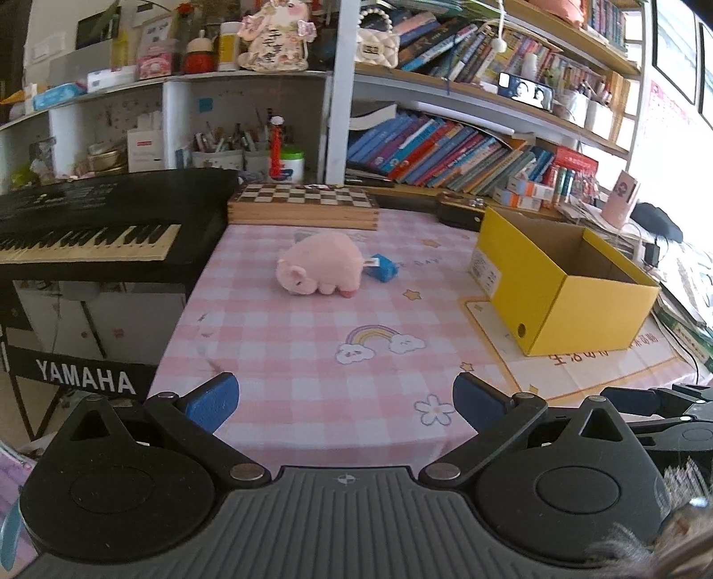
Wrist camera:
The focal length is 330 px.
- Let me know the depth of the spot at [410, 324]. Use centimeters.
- Around 38.6 centimeters.
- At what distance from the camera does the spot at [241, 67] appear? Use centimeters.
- Around 52.5 centimeters.
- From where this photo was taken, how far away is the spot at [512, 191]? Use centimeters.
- Around 77.9 centimeters.
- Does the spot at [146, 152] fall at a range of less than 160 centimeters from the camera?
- Yes.
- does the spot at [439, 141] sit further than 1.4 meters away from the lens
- No.
